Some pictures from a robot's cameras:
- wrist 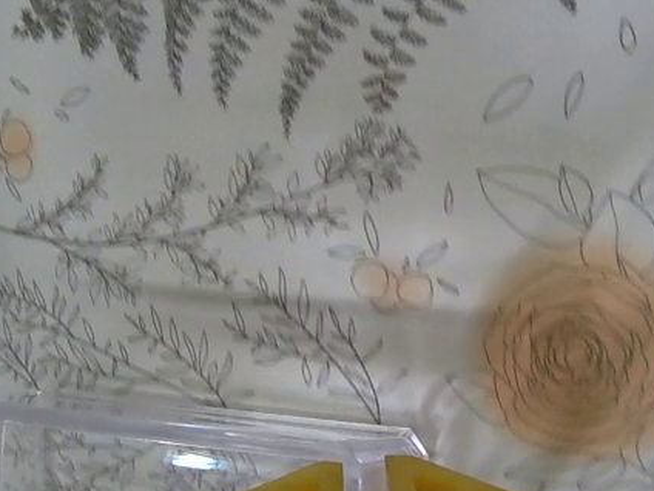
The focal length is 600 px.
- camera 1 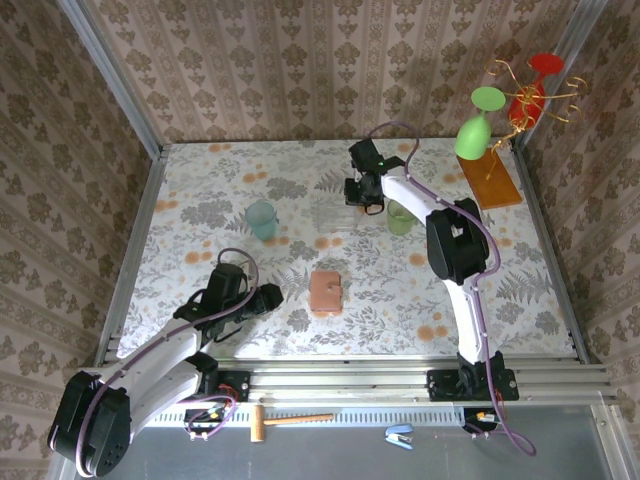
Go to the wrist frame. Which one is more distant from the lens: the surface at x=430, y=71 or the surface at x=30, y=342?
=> Looks like the surface at x=30, y=342.
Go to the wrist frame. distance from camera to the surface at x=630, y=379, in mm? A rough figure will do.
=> Somewhere near 122 mm.
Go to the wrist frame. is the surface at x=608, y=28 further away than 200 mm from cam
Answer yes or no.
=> No
